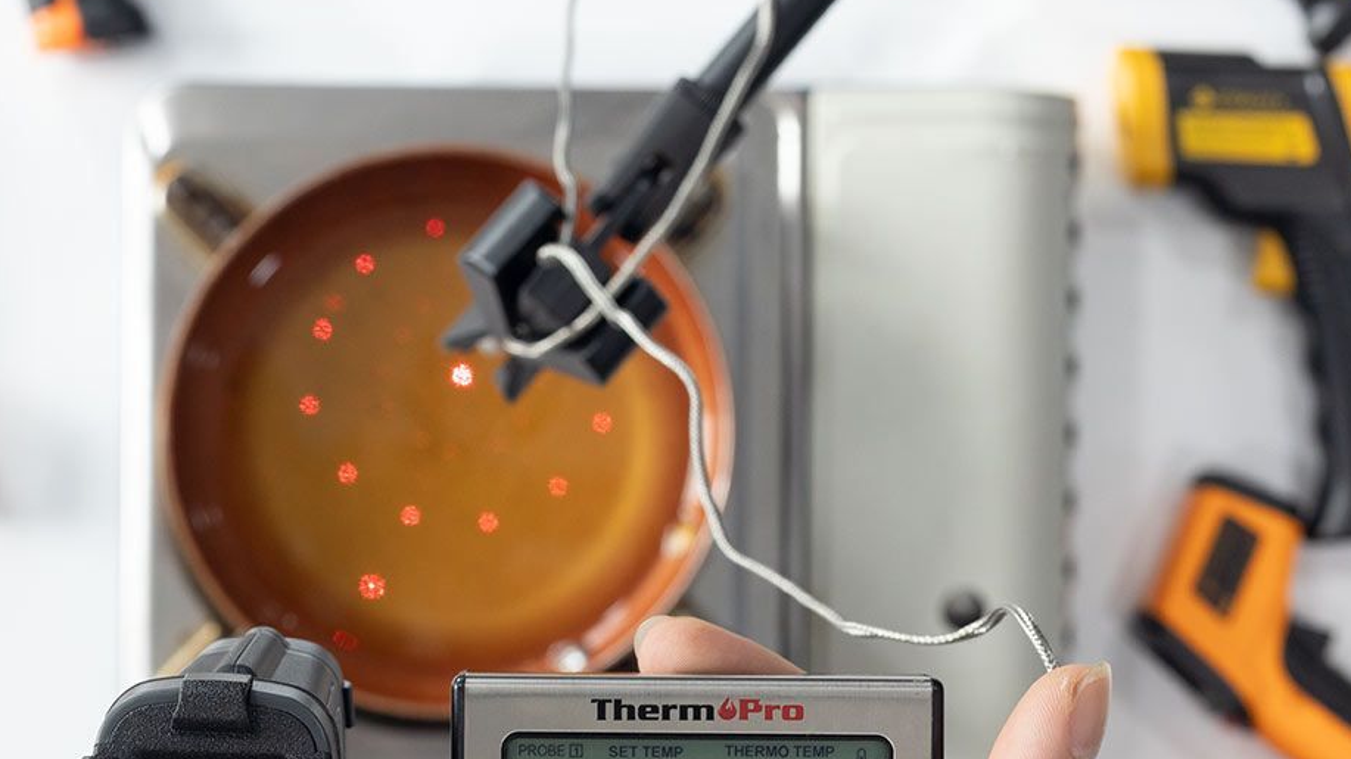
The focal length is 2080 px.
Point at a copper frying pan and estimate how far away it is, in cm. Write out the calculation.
Location: (417, 444)
Endpoints: (174, 201), (643, 616)
Apparent span = √((643 - 174)² + (616 - 201)²) = 626 px
Actual span ≈ 19.9 cm
Distance from the camera = focal length × actual span / apparent span = 2080 × 19.9 / 626 = 66.1 cm
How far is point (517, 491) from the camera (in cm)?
66.1
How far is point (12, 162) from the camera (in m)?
0.710
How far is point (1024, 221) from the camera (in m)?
0.661
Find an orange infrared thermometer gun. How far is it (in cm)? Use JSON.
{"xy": [1306, 252], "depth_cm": 70.3}
